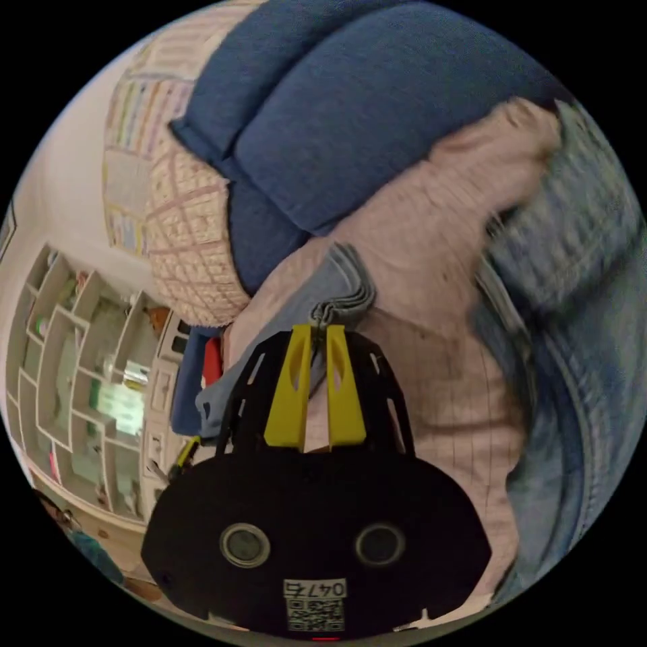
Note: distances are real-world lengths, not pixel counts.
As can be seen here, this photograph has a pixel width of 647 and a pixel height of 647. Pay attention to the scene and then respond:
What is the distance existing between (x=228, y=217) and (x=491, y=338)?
571mm

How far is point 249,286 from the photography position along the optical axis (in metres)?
0.61

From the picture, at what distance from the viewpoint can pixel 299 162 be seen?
261 mm

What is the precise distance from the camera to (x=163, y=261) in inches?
23.86

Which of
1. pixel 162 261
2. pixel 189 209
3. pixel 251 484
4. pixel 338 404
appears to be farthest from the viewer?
pixel 162 261

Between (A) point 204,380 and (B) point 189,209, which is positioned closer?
(B) point 189,209

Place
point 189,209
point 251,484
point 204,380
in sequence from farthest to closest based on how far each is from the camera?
point 204,380
point 189,209
point 251,484

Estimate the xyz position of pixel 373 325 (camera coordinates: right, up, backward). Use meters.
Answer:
(0.064, 0.007, -0.255)

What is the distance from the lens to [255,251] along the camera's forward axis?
491 millimetres

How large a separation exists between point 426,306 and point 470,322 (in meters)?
0.06

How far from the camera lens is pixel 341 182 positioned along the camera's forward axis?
0.922 feet

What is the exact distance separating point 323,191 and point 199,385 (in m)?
1.24

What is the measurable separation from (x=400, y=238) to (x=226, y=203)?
42.4 cm

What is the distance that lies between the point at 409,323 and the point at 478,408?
0.12 metres

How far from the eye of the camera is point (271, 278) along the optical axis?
22.10 inches

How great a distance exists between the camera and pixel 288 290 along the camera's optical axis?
486 millimetres

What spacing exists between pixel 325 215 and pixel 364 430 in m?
0.41

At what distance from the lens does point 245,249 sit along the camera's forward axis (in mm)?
484

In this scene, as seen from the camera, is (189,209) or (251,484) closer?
(251,484)

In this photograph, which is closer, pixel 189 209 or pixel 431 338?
pixel 431 338

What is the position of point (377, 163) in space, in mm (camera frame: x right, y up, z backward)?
(85, 281, -240)

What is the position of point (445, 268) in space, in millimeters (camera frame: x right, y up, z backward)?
(142, 75, -195)

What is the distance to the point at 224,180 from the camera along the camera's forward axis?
13.42 inches
